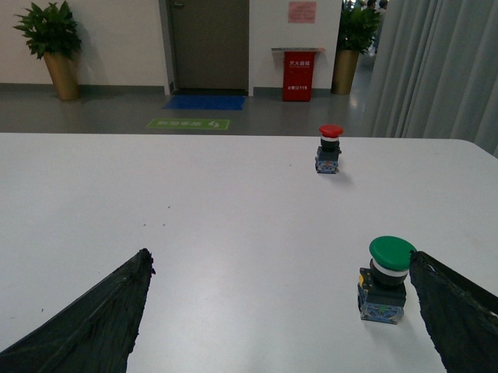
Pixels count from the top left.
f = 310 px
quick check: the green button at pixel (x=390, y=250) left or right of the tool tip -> right
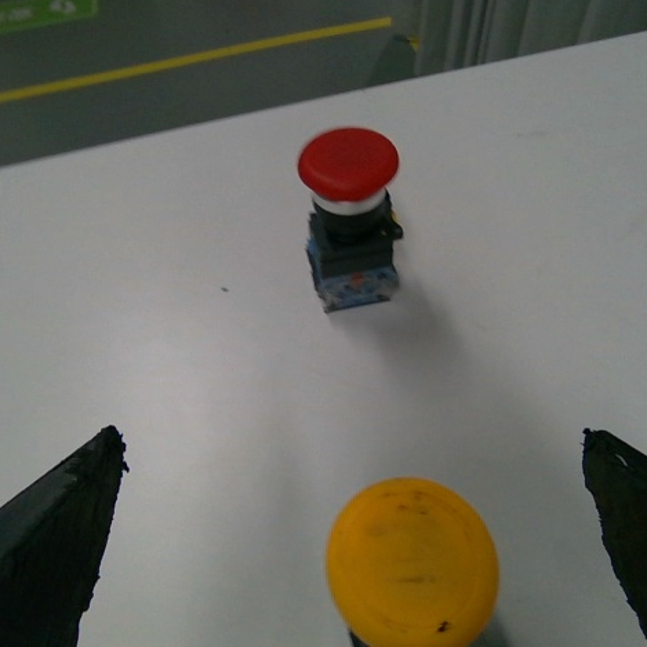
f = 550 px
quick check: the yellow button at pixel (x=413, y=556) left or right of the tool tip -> right
